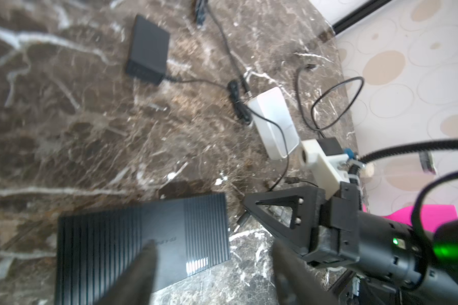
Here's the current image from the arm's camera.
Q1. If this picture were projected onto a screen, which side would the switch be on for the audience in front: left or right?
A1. left

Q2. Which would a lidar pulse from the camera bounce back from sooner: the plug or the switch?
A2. the switch

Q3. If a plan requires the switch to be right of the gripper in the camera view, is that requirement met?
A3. no

